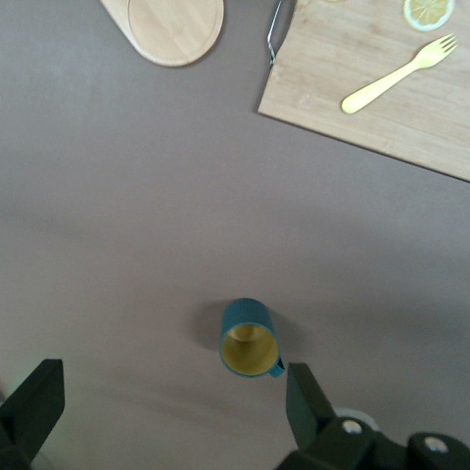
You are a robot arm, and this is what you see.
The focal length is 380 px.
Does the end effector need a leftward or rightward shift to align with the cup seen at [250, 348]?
right
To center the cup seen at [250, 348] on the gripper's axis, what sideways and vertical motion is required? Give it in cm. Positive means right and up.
8.5, -13.6
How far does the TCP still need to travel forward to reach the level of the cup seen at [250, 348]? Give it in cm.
39.5
